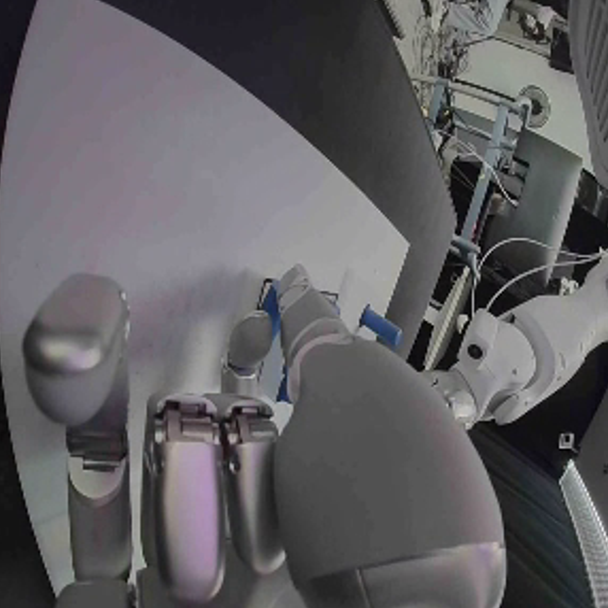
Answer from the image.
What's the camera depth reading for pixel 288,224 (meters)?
The depth of pixel 288,224 is 0.171 m.
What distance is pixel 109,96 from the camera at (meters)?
The estimated depth of pixel 109,96 from the camera is 0.076 m.
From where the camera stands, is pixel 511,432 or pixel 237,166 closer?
When pixel 511,432 and pixel 237,166 are compared by distance to the camera, the closer is pixel 237,166.
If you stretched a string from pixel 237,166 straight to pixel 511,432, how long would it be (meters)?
The vector from pixel 237,166 to pixel 511,432 has a length of 3.144 m.
